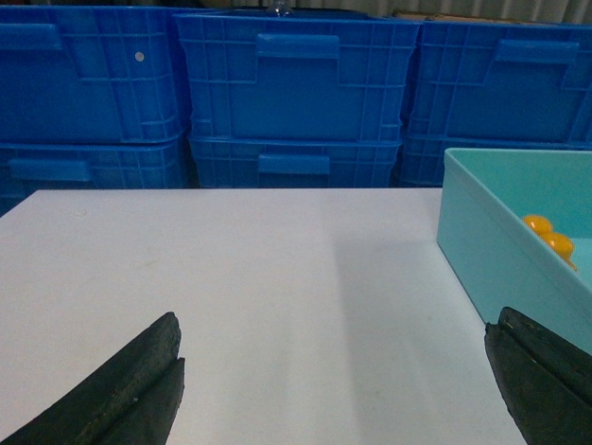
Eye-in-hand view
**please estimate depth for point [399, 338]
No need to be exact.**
0.29 m

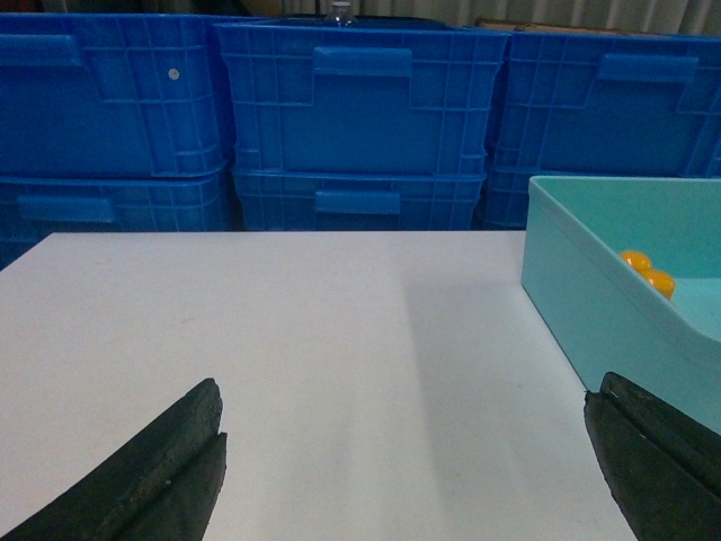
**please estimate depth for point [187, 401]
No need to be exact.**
0.09 m

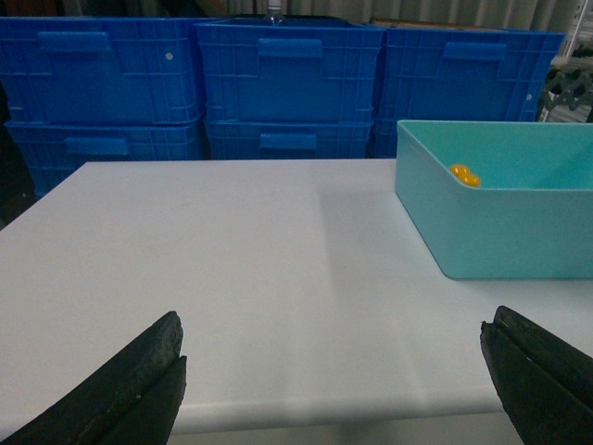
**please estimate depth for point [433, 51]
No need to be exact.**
0.65 m

